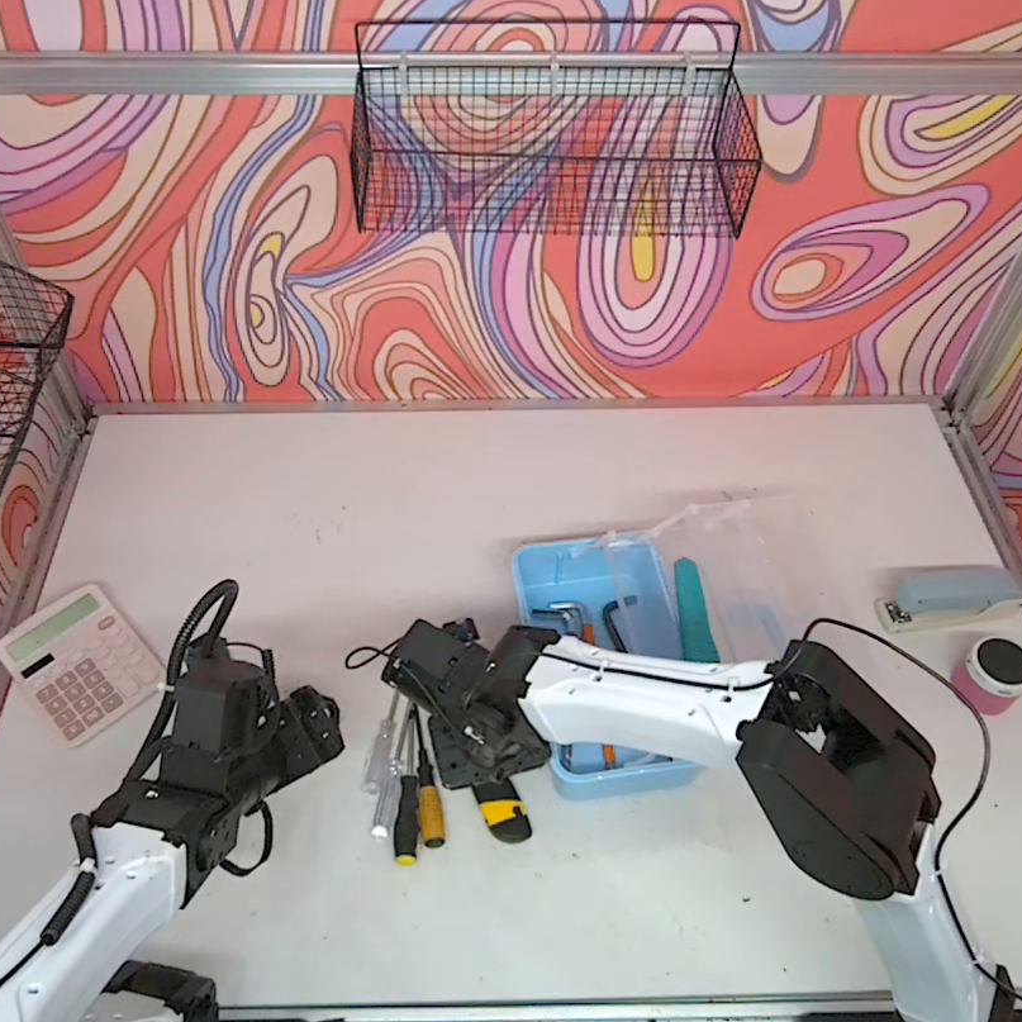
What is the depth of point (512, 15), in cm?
91.2
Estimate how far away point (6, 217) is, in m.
1.047
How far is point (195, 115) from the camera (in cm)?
98.1
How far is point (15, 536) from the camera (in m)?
1.123
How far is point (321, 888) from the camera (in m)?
0.852
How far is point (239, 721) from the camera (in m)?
0.691
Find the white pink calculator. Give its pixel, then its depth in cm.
(86, 668), 95.8 cm
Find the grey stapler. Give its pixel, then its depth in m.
(927, 593), 0.986 m
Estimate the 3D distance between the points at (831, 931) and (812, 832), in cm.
38.4
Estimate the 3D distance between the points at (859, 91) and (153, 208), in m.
0.782
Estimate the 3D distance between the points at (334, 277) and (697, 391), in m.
0.511
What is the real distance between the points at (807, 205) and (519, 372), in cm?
40.7
